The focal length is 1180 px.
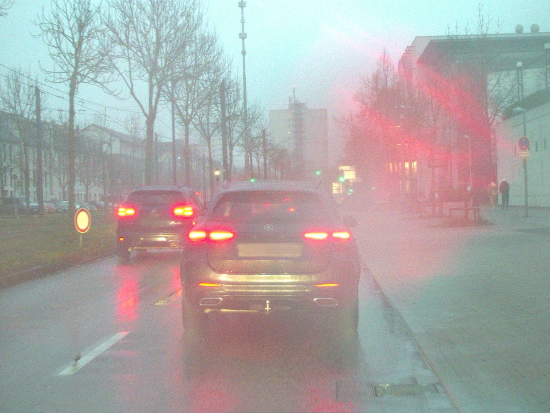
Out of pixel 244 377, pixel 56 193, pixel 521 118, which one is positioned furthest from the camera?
pixel 521 118

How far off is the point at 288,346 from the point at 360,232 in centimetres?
130

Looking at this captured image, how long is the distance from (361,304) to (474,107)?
32610mm

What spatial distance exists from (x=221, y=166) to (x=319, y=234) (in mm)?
1158

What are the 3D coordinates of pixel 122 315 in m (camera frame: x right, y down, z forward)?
(-1.47, 1.04, 11.35)

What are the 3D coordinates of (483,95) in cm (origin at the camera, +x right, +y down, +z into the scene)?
(761, -401, 4292)

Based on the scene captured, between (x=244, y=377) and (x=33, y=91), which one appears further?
(x=33, y=91)

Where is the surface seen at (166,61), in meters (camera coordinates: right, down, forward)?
(-3.99, -5.32, 43.46)

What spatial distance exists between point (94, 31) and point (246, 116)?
1937 cm

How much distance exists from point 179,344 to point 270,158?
1.98 m

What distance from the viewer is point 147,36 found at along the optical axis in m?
43.2

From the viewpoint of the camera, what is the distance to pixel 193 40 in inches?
1656

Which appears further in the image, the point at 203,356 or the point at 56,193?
the point at 56,193

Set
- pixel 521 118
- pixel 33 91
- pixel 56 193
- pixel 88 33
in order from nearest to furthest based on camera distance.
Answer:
pixel 56 193 → pixel 88 33 → pixel 521 118 → pixel 33 91

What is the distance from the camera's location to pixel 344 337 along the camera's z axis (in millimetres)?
11384

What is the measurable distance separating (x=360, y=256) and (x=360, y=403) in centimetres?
139

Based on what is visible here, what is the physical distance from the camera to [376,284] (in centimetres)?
1139

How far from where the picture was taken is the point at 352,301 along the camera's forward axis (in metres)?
11.4

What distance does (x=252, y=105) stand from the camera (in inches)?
450

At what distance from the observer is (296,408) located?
37.0 feet

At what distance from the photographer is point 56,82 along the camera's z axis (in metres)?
31.2

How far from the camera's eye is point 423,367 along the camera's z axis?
10.5m

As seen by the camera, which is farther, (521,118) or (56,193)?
(521,118)
